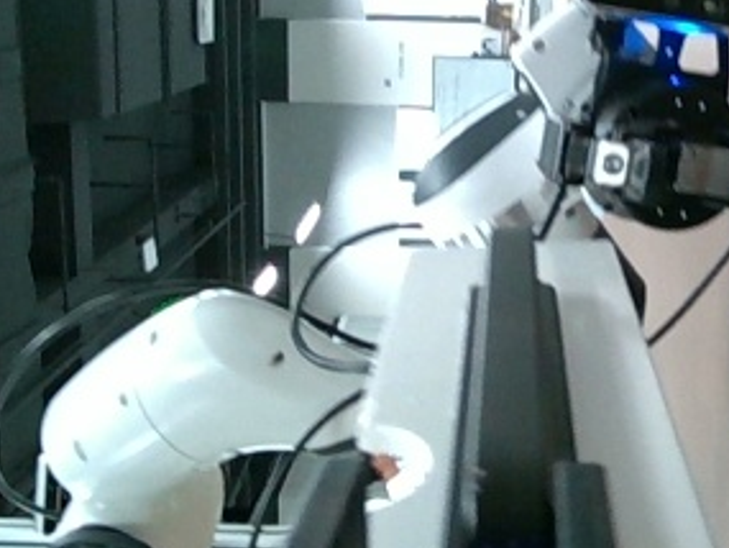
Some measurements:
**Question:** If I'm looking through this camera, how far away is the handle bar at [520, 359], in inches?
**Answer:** 7.6

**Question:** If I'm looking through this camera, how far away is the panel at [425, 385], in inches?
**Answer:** 8.4

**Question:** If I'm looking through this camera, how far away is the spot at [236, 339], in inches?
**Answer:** 24.4

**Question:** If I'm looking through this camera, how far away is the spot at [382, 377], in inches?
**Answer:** 8.6

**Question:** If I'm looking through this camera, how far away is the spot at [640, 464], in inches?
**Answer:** 7.0

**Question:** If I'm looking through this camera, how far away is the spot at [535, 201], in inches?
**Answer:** 21.4

